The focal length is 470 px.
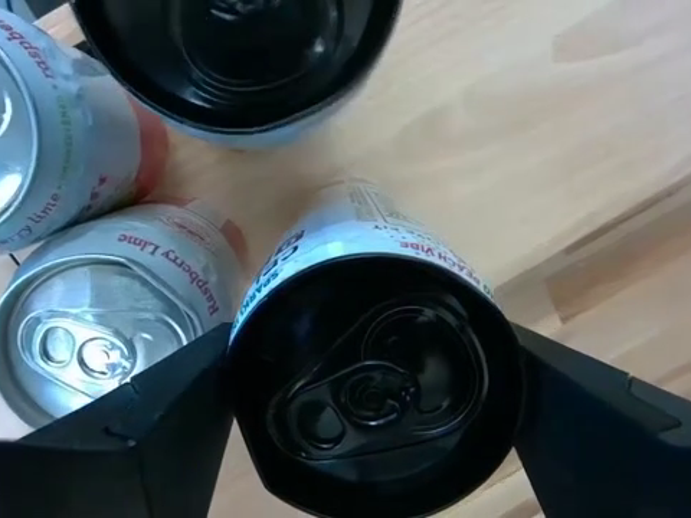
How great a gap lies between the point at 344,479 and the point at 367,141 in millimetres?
179

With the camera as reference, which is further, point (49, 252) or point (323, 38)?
point (49, 252)

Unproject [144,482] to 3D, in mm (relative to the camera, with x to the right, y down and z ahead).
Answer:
(-26, 29, 59)

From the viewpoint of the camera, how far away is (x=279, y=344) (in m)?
0.085

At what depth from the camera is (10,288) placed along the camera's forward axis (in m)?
0.109

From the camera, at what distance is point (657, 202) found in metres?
0.319

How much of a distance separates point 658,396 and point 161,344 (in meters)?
0.105

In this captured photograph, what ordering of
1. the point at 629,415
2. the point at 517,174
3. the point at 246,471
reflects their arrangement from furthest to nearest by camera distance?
the point at 246,471 > the point at 517,174 > the point at 629,415

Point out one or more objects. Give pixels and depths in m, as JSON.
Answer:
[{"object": "black-topped can", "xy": [367, 382], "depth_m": 0.084}]

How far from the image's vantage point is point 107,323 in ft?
0.375

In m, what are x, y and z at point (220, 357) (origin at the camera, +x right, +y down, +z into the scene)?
(-0.024, 0.019, 0.087)

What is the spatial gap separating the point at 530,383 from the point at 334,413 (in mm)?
37

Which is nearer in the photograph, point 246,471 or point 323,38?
point 323,38

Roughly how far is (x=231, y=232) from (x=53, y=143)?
127mm

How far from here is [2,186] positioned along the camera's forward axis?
4.07 inches

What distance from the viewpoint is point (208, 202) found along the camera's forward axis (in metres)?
0.228

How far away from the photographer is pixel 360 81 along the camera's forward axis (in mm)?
80

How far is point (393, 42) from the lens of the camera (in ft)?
0.746
